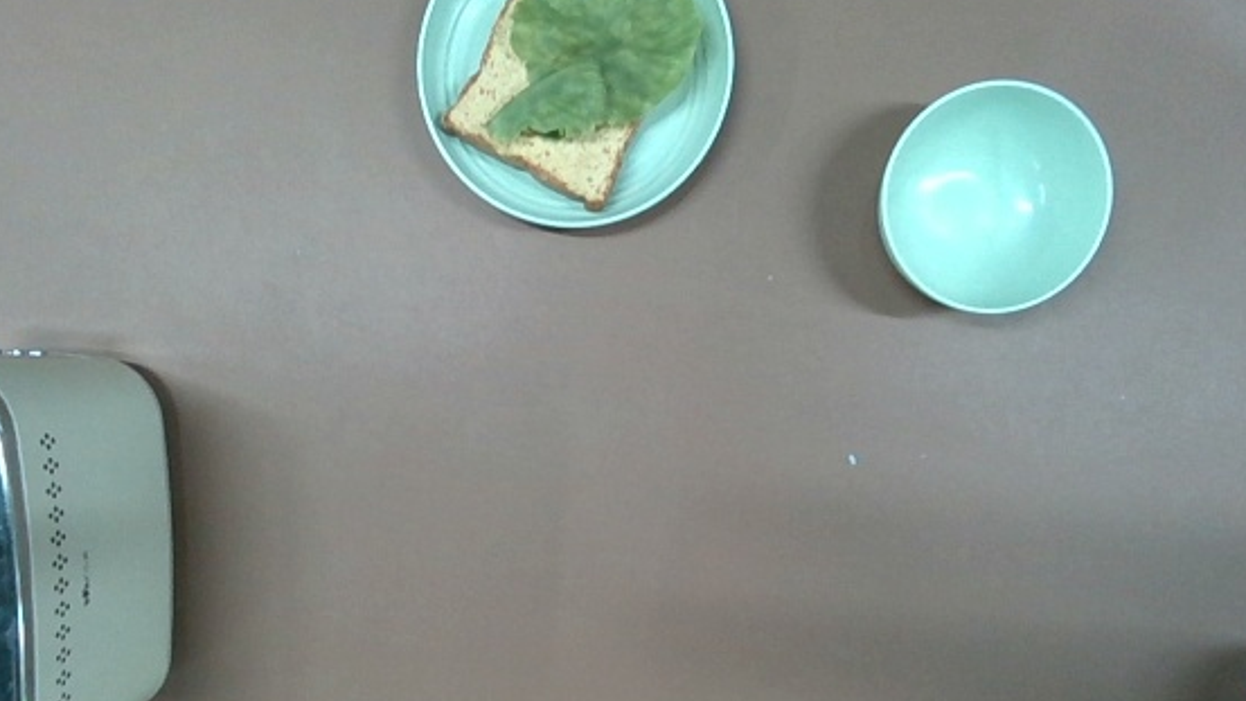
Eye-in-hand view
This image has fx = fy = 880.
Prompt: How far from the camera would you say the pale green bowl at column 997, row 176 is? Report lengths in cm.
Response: I'd say 55.5 cm.

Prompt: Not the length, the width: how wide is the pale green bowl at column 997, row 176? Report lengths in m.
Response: About 0.136 m.

